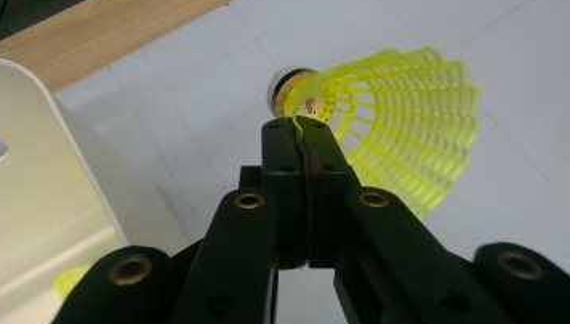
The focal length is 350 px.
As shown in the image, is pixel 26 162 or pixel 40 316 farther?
pixel 40 316

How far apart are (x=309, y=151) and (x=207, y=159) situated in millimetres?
187

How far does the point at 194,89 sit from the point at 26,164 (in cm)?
14.0

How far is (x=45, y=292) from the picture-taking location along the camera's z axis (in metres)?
0.24

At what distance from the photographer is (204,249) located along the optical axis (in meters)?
0.06

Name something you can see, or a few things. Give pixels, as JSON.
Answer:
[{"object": "yellow plastic-skirted shuttlecock", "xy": [391, 127]}]

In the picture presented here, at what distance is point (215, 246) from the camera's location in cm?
6.5

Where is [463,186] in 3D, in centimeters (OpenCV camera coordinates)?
(13.6, 1.9, 26.9)

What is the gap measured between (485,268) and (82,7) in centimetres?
40.3

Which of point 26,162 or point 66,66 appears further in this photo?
point 66,66

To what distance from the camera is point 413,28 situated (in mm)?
316

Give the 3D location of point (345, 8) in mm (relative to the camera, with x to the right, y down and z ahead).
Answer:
(55, -140, 321)

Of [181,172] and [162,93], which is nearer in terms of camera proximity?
[181,172]

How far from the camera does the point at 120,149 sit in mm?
275

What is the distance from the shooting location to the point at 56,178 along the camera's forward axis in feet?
0.68

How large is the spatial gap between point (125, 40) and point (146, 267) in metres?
0.33

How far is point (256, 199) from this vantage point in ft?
0.27

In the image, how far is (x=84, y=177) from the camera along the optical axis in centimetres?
21.7
